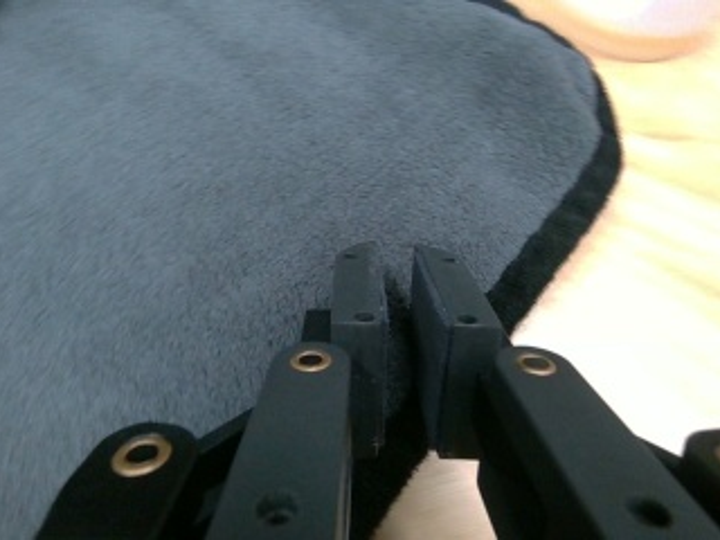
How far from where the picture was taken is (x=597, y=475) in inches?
1.93

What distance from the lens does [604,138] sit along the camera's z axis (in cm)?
12.6

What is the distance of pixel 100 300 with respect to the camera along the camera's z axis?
0.093 m

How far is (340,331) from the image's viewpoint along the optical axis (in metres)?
0.073

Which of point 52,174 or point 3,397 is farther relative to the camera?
point 52,174

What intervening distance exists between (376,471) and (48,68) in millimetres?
134

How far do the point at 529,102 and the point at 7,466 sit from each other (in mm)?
137

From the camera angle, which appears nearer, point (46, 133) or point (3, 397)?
point (3, 397)

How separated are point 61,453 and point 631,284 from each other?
130mm

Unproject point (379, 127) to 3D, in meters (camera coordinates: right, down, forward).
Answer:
(0.005, -0.036, 0.124)

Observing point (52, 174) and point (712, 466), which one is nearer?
point (712, 466)

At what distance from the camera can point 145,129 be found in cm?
11.9

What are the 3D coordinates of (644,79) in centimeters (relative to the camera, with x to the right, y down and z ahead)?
(9.4, -6.3, 16.2)

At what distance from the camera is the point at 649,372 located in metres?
0.115

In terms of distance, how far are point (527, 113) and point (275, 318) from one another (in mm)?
85

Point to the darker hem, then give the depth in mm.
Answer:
(554, 241), 107 mm

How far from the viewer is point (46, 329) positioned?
0.090 metres

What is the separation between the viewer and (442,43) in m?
0.140
